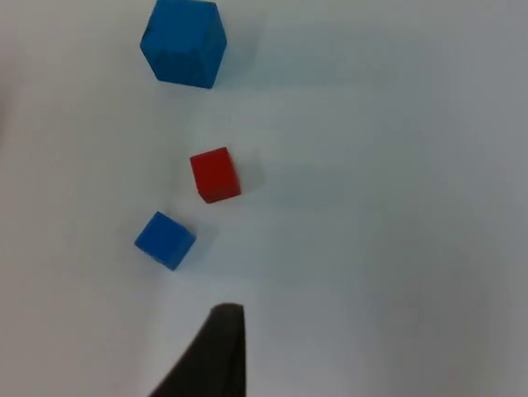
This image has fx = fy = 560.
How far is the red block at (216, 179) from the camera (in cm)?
43.4
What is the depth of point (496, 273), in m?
0.39
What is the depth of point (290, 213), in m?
0.43
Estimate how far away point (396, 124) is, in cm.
45.0
